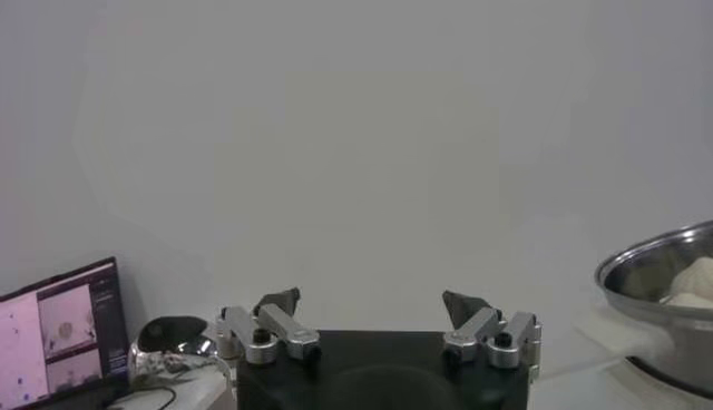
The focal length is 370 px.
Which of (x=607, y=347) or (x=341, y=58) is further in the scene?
(x=341, y=58)

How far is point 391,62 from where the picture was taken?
0.67 m

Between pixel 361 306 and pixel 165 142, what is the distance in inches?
20.21

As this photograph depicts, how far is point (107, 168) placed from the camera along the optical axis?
764 mm

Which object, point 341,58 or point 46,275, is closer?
point 341,58

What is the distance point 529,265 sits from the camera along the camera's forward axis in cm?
65.0

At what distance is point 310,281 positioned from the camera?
0.71 meters

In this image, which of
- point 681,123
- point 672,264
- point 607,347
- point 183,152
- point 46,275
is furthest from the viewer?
point 46,275

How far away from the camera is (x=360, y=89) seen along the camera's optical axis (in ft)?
2.23

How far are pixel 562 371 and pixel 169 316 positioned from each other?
2.390 ft

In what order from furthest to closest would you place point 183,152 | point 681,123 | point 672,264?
point 183,152 → point 681,123 → point 672,264

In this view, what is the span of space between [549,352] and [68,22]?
1.14m

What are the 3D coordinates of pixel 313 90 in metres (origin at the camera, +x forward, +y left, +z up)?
(0.691, 0.084, 0.218)

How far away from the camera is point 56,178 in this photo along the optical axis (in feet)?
2.57

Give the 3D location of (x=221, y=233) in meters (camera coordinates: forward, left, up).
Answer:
(0.733, 0.275, -0.053)

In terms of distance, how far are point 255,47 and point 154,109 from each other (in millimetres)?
246

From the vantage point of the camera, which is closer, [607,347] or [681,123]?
[607,347]

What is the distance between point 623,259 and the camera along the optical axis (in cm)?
45.7

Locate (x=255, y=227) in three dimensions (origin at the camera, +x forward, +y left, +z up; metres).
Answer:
(0.721, 0.202, -0.042)

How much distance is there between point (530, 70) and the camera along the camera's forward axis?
63.8 cm

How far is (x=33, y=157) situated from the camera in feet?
2.58

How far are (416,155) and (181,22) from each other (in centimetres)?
53.0

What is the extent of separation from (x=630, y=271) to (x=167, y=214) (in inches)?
31.11
